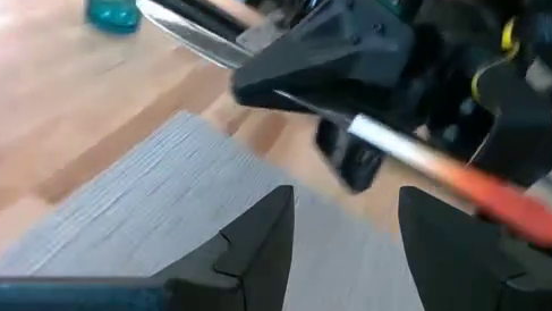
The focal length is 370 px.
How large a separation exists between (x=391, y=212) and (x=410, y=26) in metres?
0.332

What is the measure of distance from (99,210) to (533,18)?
315 millimetres

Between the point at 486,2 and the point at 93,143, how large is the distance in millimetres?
324

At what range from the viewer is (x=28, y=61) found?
371 millimetres

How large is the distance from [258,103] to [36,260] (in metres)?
0.188

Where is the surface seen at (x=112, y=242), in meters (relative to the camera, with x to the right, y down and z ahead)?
(-0.118, 0.063, 0.281)

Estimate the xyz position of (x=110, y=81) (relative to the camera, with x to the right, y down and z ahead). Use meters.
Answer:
(-0.173, -0.079, 0.400)

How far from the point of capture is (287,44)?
0.581ft

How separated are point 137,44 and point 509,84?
1.389 feet

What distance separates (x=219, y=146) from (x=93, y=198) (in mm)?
136

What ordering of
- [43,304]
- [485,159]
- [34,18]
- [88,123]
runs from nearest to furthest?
[43,304] → [485,159] → [88,123] → [34,18]

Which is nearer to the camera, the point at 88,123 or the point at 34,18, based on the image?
the point at 88,123

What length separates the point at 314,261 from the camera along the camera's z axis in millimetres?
347

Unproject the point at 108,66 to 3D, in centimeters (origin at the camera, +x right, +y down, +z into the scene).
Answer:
(-18.2, -9.8, 41.5)

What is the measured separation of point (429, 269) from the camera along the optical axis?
8.3 cm

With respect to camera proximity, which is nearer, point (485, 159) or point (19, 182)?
point (485, 159)

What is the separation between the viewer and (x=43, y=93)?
352 mm

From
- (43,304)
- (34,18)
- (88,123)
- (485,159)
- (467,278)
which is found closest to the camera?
(43,304)

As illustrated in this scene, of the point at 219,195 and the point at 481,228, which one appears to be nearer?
the point at 481,228

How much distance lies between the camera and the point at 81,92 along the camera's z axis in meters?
0.373

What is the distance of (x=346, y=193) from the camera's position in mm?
441

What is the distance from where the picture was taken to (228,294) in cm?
5.2

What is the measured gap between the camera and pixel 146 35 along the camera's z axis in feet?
1.594
